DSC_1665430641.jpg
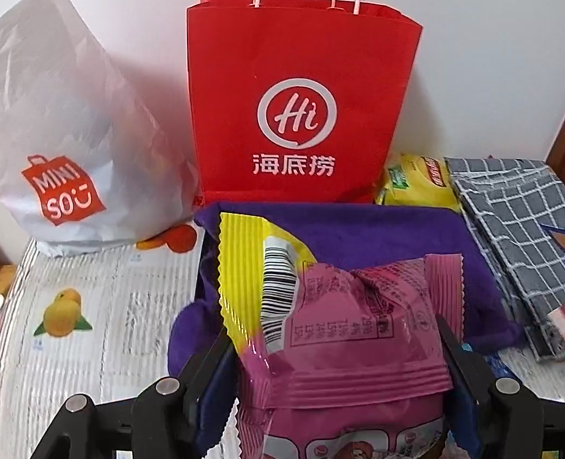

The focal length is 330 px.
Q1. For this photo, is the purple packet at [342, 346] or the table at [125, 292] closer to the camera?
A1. The purple packet

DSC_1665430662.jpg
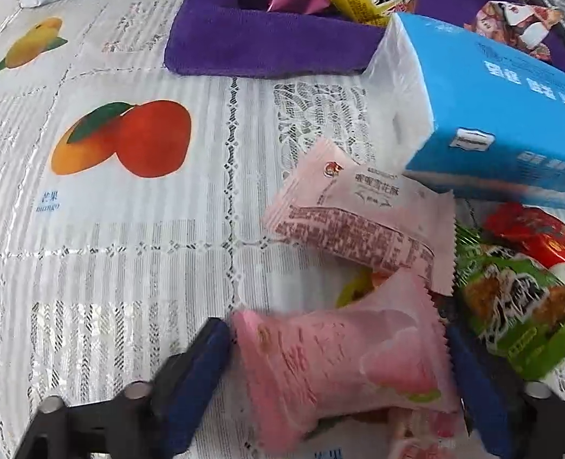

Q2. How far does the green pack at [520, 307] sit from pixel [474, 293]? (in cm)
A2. 2.2 centimetres

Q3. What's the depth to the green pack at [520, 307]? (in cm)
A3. 9.2 centimetres

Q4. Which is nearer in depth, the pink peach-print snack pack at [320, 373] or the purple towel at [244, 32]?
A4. The pink peach-print snack pack

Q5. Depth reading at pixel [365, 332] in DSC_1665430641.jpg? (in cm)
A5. 8.1 centimetres

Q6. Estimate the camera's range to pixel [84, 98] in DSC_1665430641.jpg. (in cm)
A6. 25.0 centimetres

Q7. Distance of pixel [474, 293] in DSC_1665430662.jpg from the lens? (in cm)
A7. 11.3 centimetres

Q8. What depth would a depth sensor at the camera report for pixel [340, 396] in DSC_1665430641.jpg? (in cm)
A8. 7.3 centimetres

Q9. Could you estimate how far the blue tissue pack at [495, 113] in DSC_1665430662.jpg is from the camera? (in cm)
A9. 11.1 centimetres

